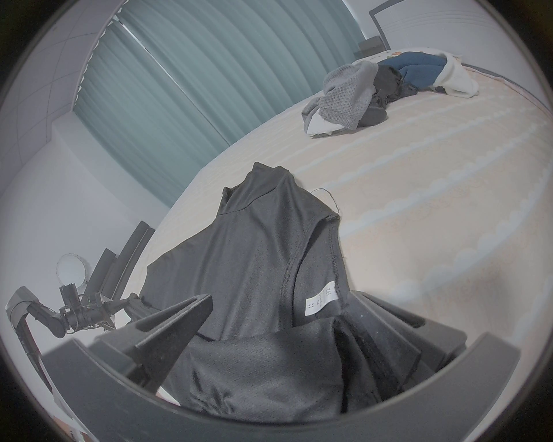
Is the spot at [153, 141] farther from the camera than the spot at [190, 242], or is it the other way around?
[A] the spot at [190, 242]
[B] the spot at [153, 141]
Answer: B
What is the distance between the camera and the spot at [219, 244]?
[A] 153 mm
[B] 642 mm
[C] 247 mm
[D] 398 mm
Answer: C
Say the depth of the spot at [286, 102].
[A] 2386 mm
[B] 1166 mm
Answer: B
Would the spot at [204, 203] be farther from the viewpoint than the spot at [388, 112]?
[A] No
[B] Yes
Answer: B
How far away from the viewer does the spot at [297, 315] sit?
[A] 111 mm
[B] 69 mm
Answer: A
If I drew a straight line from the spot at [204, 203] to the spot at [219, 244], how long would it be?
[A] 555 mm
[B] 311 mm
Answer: B
